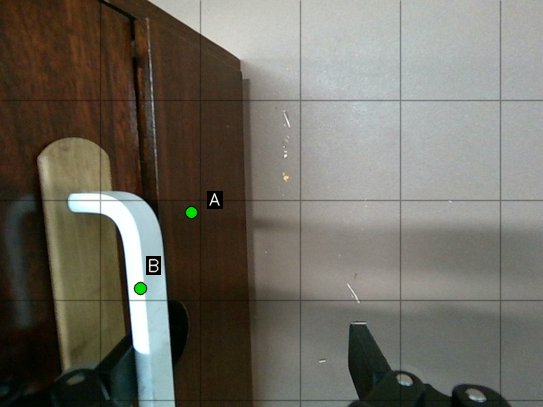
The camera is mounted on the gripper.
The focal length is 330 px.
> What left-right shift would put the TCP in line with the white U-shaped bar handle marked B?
Left: 3.7 cm.
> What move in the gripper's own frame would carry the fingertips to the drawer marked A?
Left: 3.8 cm, up: 5.7 cm and forward: 3.2 cm.
